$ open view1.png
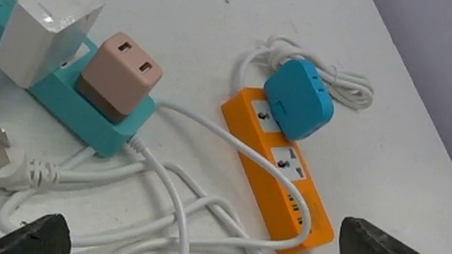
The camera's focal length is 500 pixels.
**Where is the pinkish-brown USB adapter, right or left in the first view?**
Left

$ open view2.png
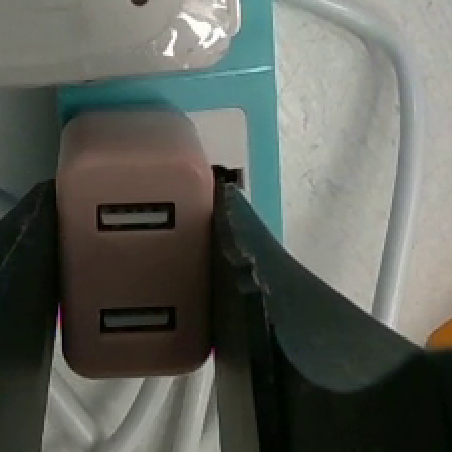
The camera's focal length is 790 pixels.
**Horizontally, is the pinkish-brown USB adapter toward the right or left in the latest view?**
Left

